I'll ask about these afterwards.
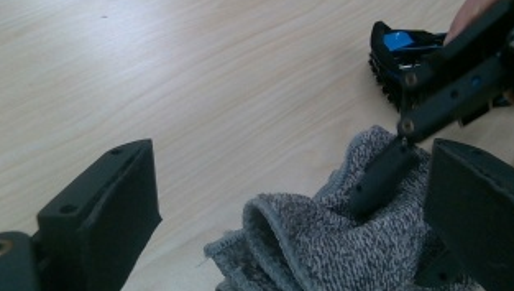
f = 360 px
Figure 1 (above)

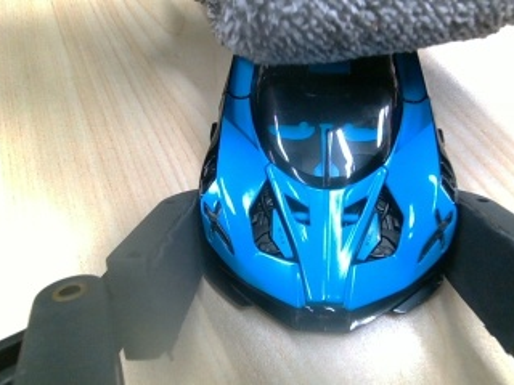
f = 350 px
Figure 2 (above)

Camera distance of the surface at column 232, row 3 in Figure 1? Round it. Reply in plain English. It's roughly 13 inches from the lens.
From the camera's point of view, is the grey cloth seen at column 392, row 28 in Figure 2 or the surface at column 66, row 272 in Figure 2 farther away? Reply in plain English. The surface at column 66, row 272 in Figure 2, it's more distant.
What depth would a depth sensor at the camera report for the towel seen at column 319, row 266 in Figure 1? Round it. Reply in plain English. It's roughly 5 inches from the lens.
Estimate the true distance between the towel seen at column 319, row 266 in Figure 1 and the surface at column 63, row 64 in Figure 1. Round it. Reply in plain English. approx 9 inches
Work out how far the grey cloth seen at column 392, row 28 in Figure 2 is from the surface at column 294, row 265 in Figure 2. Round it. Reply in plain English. ~2 inches
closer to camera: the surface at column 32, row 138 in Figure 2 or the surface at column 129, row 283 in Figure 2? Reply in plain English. The surface at column 129, row 283 in Figure 2 is closest.
